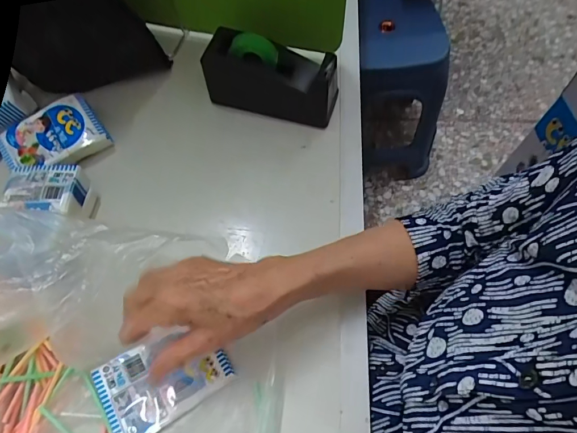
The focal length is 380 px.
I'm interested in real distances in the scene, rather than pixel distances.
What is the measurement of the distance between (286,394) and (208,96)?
13.72 inches

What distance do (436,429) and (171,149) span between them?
1.437ft

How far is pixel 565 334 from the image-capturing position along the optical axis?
0.20 metres

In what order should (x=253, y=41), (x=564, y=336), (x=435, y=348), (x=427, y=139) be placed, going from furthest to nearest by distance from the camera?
(x=427, y=139) → (x=253, y=41) → (x=435, y=348) → (x=564, y=336)

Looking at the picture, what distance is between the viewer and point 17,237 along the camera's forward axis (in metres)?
0.33

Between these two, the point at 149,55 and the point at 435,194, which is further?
the point at 435,194

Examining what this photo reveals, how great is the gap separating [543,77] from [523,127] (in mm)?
257

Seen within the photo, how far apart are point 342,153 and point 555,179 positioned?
8.56 inches

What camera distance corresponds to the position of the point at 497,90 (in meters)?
1.37

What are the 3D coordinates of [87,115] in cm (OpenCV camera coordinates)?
(-22.9, -11.6, 43.9)

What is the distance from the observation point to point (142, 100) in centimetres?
50.0

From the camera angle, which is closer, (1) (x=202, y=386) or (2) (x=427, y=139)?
(1) (x=202, y=386)

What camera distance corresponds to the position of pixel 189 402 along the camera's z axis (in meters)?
0.33

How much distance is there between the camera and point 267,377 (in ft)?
1.11

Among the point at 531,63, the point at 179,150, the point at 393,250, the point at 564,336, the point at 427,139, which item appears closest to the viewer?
the point at 564,336

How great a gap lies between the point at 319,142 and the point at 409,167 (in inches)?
33.35

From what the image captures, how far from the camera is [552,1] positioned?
158.9cm

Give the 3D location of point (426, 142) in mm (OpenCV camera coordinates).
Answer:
(415, -223, 1155)

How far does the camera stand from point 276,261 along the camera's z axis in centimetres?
30.9

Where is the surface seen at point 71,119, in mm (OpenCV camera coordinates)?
(-245, -109, 434)

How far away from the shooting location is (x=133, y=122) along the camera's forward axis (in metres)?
0.51

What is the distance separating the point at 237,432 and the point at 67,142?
1.144ft

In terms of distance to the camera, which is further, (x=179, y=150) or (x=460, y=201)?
(x=179, y=150)
